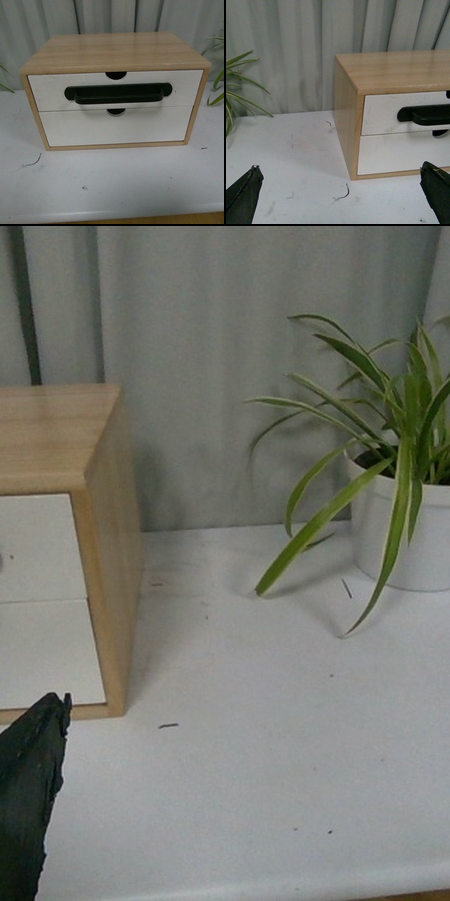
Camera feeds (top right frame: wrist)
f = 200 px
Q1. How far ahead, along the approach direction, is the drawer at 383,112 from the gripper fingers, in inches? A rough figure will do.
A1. 9 inches.

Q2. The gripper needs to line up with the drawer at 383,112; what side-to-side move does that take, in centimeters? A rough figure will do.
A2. 11 centimeters right.

